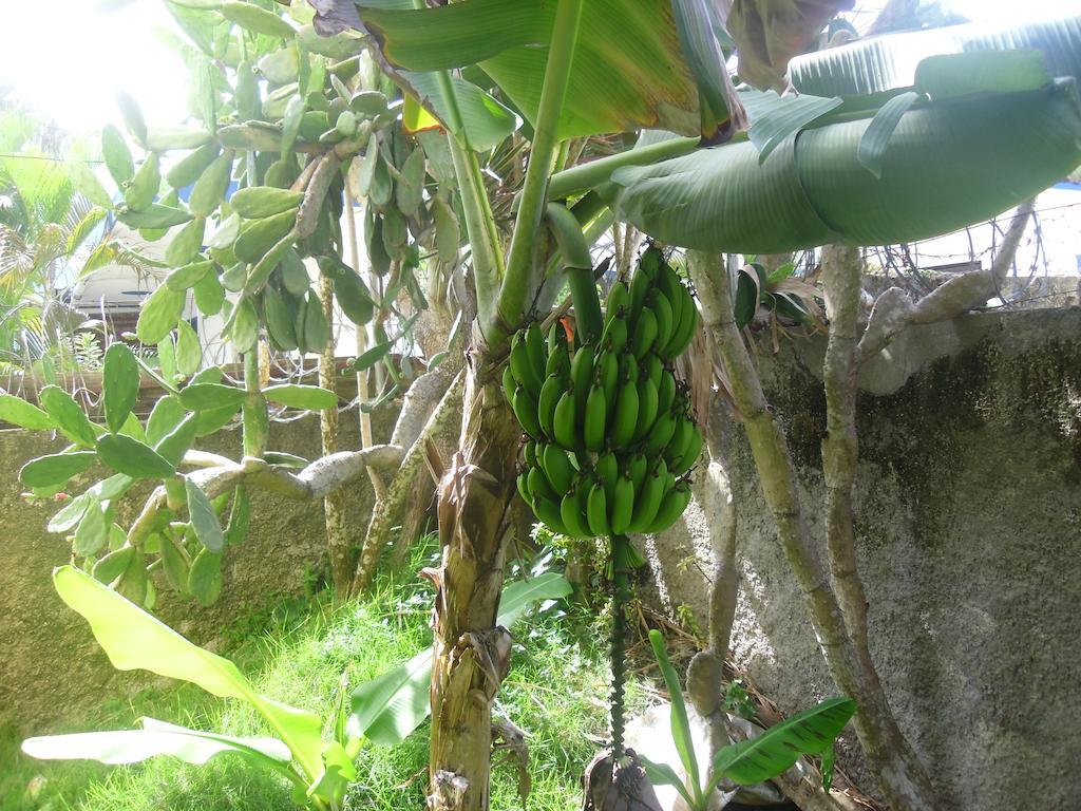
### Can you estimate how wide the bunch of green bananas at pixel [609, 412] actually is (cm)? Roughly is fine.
43 centimeters

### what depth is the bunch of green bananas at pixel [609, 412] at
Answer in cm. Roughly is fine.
177 centimeters

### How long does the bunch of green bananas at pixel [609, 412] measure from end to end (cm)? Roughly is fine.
63 centimeters

